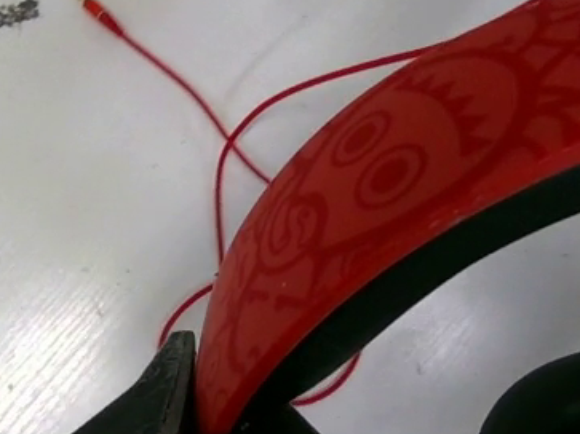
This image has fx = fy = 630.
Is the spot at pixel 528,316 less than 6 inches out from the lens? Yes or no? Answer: no
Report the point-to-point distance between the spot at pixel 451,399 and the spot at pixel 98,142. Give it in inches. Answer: 9.0 inches
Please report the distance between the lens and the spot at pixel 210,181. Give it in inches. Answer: 12.7 inches
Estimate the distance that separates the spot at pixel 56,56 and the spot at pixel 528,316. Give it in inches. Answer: 11.3 inches
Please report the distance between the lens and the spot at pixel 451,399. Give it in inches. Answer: 13.3 inches
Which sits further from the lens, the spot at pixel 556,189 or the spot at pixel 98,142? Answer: the spot at pixel 98,142
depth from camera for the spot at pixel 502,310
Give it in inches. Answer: 13.9 inches
